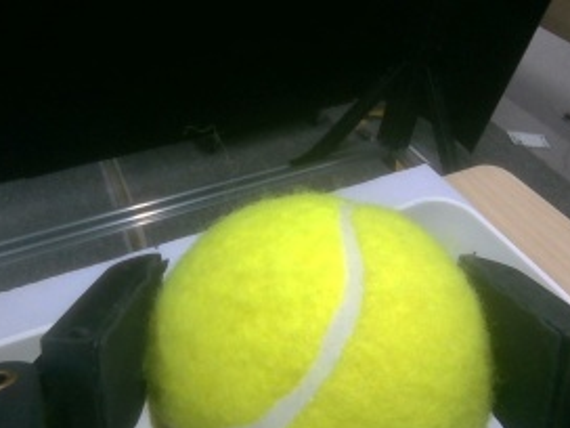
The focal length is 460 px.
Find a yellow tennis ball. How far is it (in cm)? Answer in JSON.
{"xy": [319, 353], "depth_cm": 6.9}
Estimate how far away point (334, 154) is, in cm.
150.1
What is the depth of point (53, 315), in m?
0.28
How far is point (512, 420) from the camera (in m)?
0.08
